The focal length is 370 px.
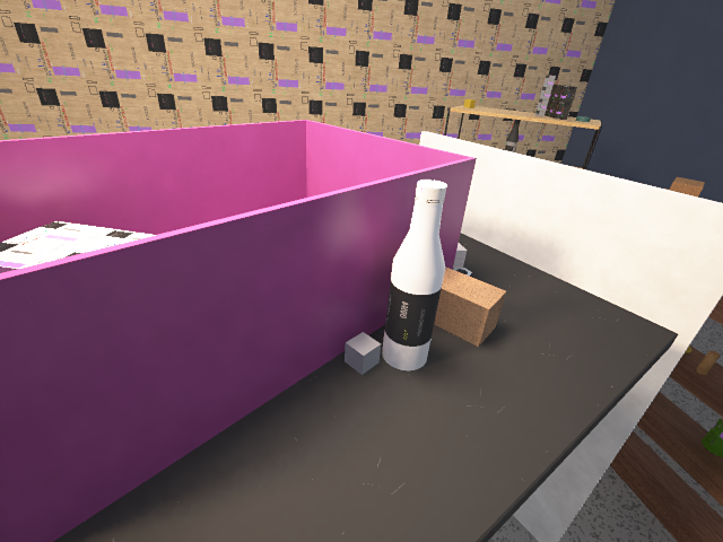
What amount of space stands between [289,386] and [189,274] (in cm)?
20.4

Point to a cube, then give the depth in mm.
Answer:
(362, 352), 439 mm

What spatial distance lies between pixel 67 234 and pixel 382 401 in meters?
0.434

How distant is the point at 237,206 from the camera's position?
729 millimetres

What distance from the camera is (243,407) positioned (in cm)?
38.1

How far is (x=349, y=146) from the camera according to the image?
0.708m

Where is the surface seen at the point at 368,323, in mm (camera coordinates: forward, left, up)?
(504, -10, -73)

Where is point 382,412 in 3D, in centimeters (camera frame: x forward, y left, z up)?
(40.4, -2.3, -15.7)

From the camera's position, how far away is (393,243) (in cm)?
47.2

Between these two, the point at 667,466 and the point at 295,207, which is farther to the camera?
the point at 667,466

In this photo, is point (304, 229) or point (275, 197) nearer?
point (304, 229)

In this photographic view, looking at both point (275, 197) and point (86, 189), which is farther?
point (275, 197)

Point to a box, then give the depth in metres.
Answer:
(468, 306), 0.497 metres

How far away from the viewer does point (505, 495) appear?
1.095 feet

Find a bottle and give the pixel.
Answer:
(416, 282)

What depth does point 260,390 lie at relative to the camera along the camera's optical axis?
1.282ft

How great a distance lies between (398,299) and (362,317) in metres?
0.084

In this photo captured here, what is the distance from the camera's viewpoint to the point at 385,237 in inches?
17.87

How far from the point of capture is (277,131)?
730mm

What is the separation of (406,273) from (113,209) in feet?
1.576
